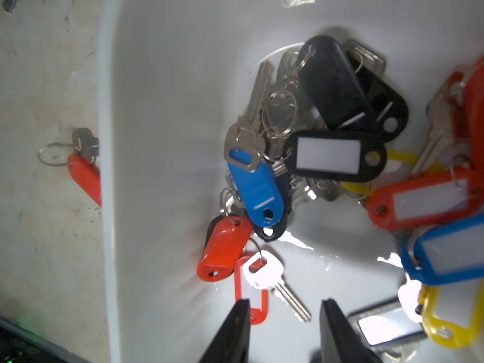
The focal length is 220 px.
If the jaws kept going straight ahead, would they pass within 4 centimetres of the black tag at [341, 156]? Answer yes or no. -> No
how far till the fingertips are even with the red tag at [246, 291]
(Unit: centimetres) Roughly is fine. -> Around 4 centimetres
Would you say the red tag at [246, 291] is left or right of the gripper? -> Left
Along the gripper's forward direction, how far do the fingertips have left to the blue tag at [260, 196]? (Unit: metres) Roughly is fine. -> Around 0.04 metres
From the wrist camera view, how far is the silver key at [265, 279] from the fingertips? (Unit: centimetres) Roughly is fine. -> Around 4 centimetres
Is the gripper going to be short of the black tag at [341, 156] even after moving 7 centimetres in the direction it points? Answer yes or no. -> No
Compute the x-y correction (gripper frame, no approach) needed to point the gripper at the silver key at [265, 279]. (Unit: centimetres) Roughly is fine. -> Left: 1 centimetre, down: 2 centimetres
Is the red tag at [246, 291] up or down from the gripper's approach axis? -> Down
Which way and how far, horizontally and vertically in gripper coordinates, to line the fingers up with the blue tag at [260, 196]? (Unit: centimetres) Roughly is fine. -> Left: 1 centimetre / up: 3 centimetres
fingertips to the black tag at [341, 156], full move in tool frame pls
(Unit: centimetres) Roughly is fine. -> Right: 3 centimetres / up: 5 centimetres / forward: 4 centimetres
